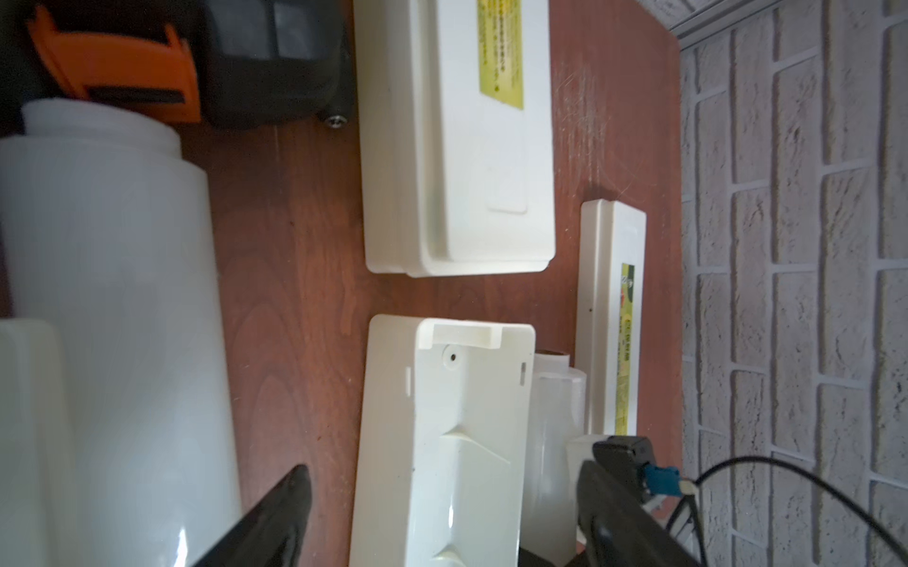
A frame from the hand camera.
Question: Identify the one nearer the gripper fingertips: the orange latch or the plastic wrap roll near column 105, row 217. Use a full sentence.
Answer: The hand is nearer to either the orange latch or the plastic wrap roll near column 105, row 217, and that one is the plastic wrap roll.

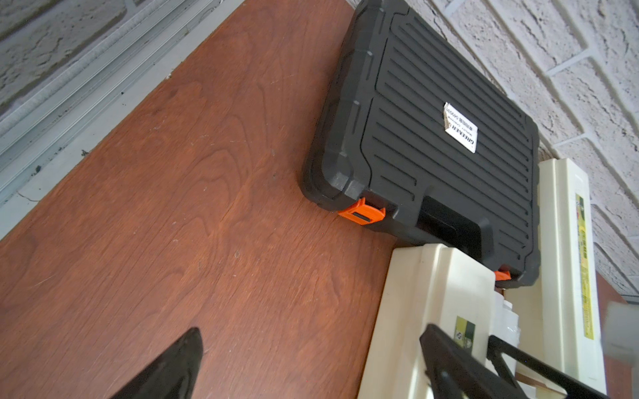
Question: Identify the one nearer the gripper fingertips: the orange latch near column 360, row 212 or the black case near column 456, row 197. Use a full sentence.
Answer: The hand is nearer to either the orange latch near column 360, row 212 or the black case, and that one is the orange latch.

